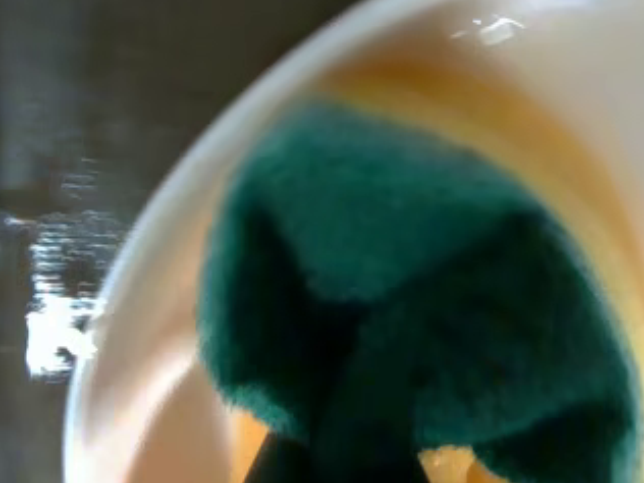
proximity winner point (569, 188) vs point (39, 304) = Point (569, 188)
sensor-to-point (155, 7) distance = 0.088 m
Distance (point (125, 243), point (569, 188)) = 0.067 m
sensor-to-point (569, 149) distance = 0.088 m
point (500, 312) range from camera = 0.088 m
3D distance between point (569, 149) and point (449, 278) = 0.024 m
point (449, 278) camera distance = 0.087 m
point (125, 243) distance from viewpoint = 0.104 m
